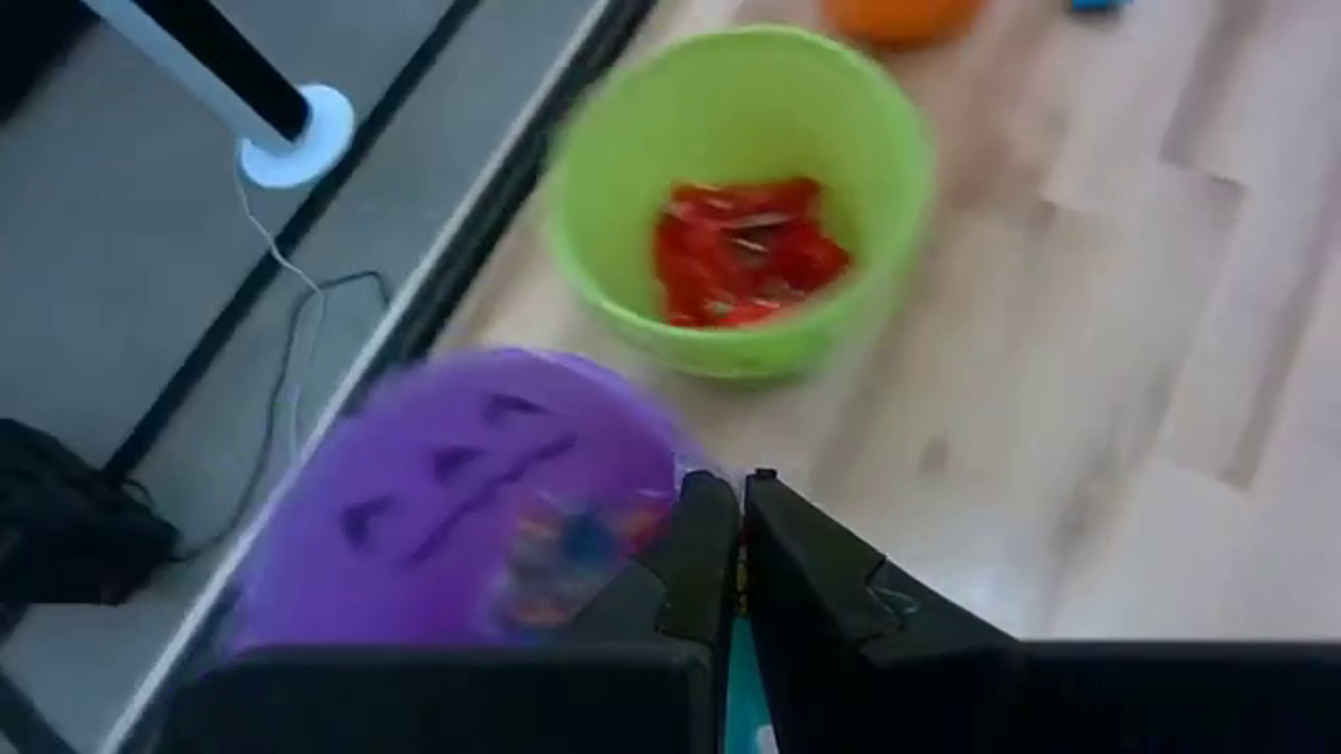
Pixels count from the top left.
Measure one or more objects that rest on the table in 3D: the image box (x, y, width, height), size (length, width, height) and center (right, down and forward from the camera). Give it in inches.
green bowl: [547, 27, 388, 352], [5.9, 5.8, 4.5], [1.3, -2.4, 12.6] in

